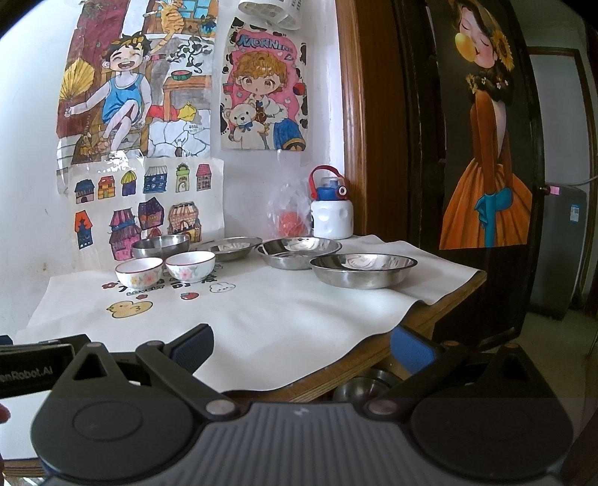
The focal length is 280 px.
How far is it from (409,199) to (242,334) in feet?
2.439

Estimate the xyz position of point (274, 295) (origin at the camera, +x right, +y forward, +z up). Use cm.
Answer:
(-3.9, 38.1, -5.0)

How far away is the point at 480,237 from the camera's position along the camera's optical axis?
0.931 meters

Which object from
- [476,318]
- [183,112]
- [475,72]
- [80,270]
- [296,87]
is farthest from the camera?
[476,318]

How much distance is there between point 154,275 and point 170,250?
9.5 cm

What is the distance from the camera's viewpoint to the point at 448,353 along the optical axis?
0.256ft

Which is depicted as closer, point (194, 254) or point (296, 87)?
point (194, 254)

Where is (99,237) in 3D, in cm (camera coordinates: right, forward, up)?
(-44.0, 48.2, 4.8)

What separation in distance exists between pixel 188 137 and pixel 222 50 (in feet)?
0.830

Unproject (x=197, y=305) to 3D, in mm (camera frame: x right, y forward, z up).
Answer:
(-140, 348, -61)

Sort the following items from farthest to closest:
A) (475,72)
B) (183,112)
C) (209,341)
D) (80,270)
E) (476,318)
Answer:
1. (476,318)
2. (475,72)
3. (183,112)
4. (80,270)
5. (209,341)

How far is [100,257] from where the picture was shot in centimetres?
49.0

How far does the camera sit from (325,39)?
0.672 m

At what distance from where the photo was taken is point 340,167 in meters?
0.772

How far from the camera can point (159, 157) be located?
0.524 m

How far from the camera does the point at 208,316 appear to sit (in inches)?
12.55

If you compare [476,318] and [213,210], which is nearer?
[213,210]

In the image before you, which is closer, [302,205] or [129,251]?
[129,251]

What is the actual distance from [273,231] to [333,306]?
40.3cm

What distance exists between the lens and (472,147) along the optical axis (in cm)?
82.1

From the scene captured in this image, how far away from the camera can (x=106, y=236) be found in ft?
1.611

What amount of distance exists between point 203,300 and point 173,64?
548 mm

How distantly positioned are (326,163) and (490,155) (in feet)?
2.222
